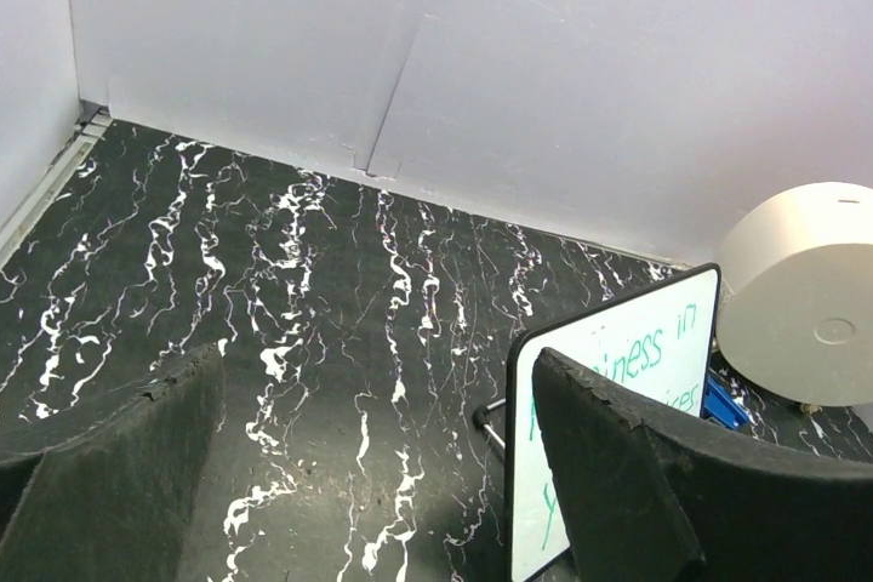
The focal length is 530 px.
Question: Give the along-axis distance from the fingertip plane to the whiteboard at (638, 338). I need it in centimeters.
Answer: about 16.4 centimeters

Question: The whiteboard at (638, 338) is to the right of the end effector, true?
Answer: yes

